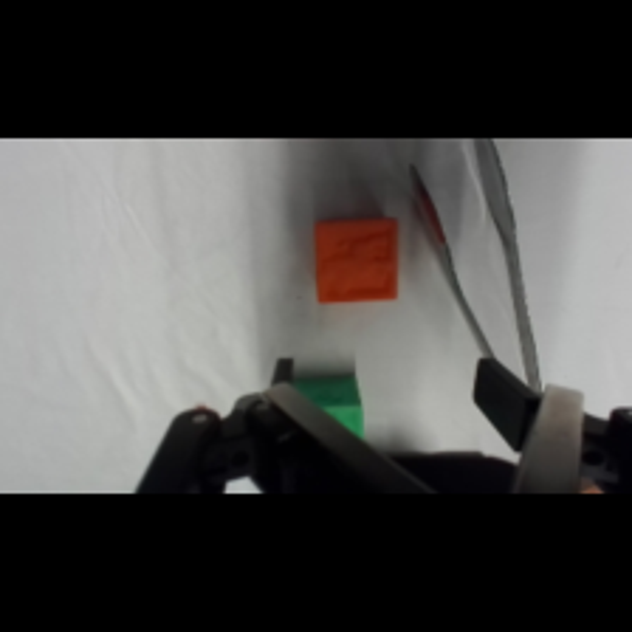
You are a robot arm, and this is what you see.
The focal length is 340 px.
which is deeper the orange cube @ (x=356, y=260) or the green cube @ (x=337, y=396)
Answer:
green cube
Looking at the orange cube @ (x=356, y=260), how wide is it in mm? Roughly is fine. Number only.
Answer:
54
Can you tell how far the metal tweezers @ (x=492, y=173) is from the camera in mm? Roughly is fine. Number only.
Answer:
260
